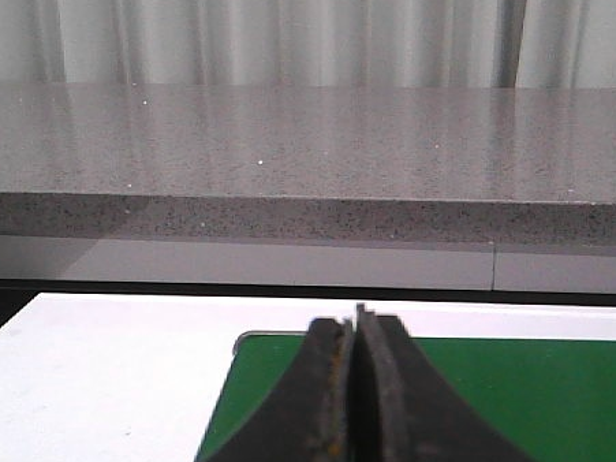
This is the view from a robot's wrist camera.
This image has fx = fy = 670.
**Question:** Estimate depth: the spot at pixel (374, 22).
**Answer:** Approximately 44.8 inches.

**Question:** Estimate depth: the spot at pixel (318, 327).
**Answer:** Approximately 4.4 inches.

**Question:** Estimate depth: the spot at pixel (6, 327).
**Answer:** Approximately 23.1 inches.

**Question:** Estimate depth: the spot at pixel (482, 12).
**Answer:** Approximately 43.2 inches.

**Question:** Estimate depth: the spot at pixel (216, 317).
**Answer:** Approximately 23.0 inches.

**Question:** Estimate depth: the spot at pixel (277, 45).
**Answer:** Approximately 45.5 inches.

